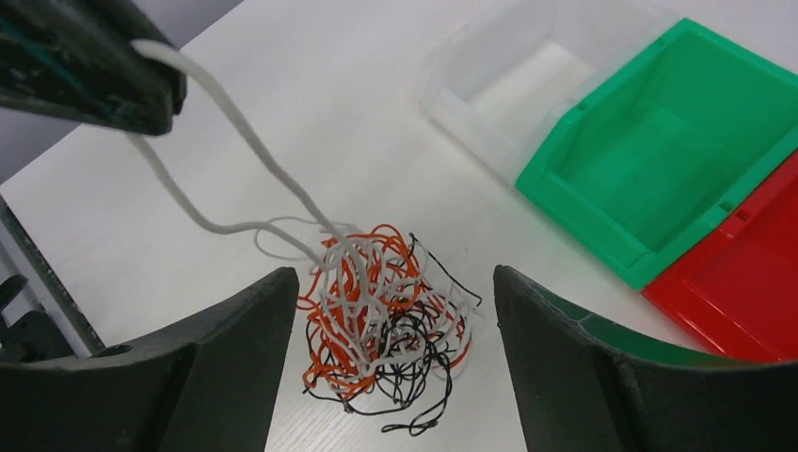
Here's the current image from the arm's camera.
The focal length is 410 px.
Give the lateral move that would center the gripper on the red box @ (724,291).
0.246 m to the right to line up with the red box @ (724,291).

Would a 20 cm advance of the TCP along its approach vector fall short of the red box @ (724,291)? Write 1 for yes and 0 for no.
0

